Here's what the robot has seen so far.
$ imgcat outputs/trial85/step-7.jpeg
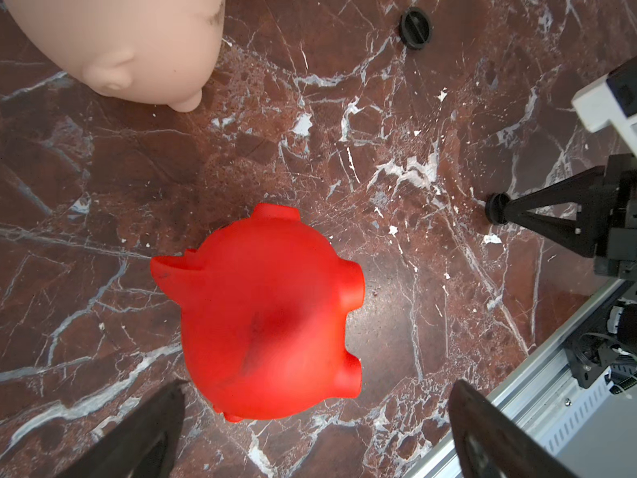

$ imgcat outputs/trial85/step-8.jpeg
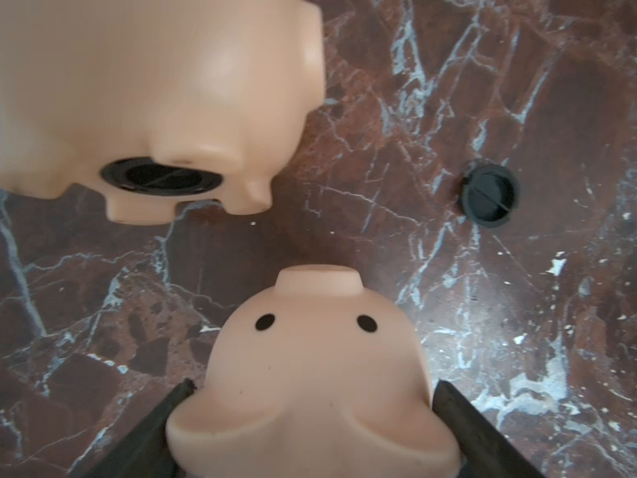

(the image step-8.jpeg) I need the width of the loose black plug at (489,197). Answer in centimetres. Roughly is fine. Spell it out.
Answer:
Four centimetres
